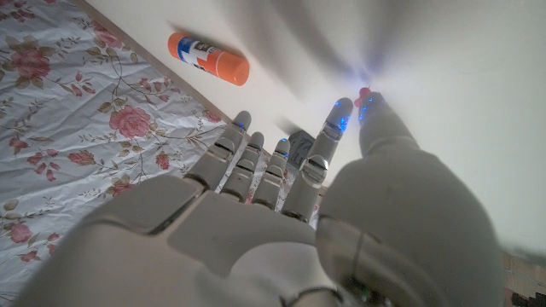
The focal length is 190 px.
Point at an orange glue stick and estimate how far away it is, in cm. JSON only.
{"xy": [209, 58], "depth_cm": 20.4}
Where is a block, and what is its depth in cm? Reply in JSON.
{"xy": [299, 145], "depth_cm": 28.8}
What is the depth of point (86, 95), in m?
0.448
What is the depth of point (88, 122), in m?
0.451
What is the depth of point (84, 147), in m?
0.453
